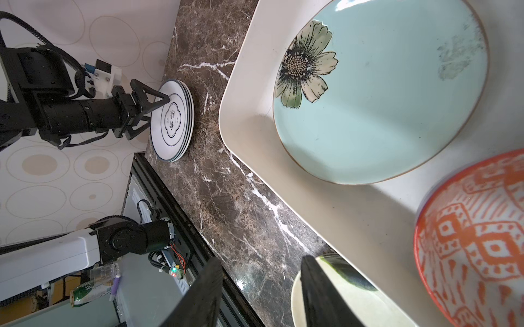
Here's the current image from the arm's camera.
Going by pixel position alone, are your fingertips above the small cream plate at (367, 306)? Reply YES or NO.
YES.
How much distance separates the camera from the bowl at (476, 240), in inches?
Around 5.3 inches.
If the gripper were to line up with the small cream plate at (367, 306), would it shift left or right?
Right.
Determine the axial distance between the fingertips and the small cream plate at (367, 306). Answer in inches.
Around 2.2 inches.
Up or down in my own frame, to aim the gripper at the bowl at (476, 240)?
Down.
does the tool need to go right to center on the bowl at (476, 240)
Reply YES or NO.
YES.
